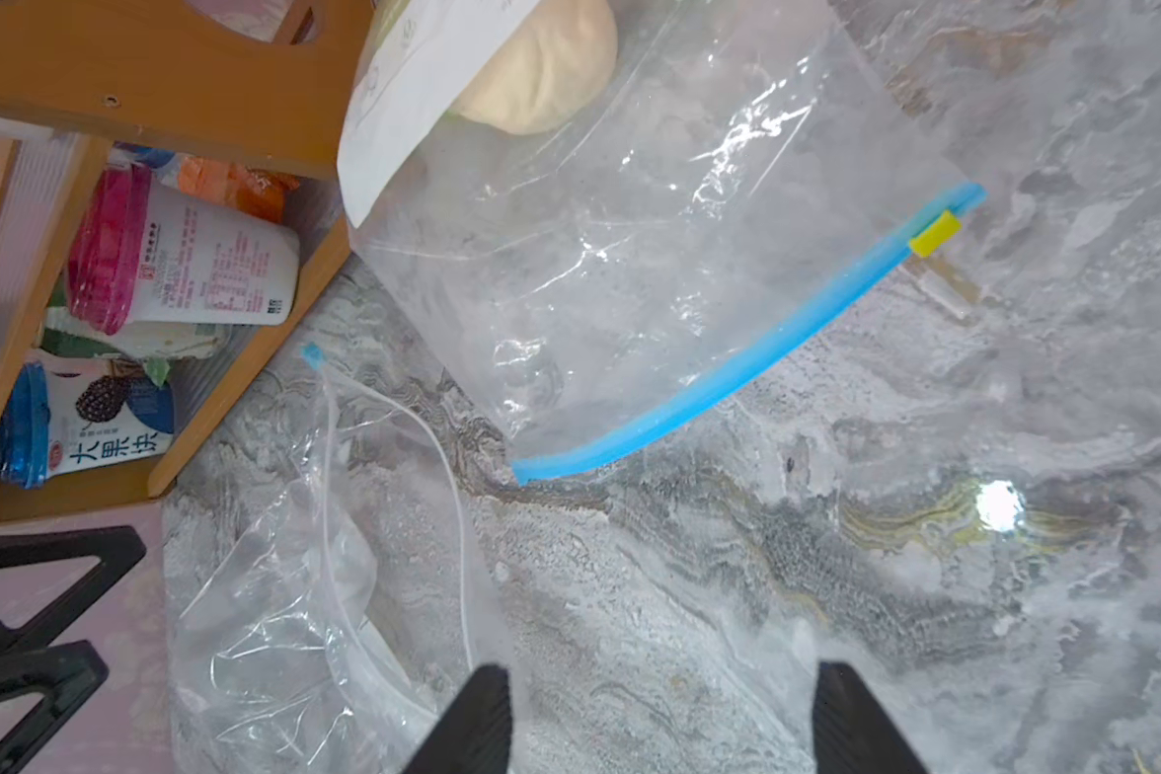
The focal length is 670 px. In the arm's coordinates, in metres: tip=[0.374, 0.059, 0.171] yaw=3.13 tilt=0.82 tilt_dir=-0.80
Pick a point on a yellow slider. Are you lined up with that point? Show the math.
Yellow slider: at (934, 234)
Where the gripper would land if lowered vertically: (949, 524)
Offset right in the picture ≈ 0.000 m
Offset up in the picture ≈ 0.090 m
Picture right, in the arm's axes = (cos(yaw), sin(yaw)) = (cos(3.13), sin(3.13)) = (-1.000, 0.012)
Picture up, in the arm's axes = (-sin(yaw), cos(yaw)) = (-0.012, -1.000)
Move = offset right × picture right + offset up × picture up = 0.000 × (-1.000, 0.012) + 0.090 × (-0.012, -1.000) = (-0.001, -0.090) m
New position = tip + move = (0.374, 0.059) + (-0.001, -0.090) = (0.373, -0.031) m
Distance to move = √((-0.001)² + (-0.090)²) = 0.090 m
Lined up (within 0.02 m)? 0.090 ≥ 0.02, so no
